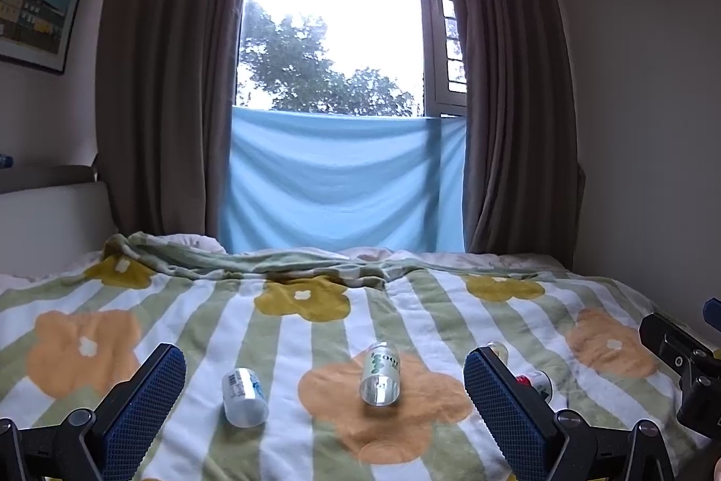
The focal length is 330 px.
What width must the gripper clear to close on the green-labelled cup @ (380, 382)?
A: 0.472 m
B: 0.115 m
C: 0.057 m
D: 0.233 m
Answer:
C
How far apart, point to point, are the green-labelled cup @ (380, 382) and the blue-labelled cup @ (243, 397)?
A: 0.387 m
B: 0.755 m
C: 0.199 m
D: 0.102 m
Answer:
C
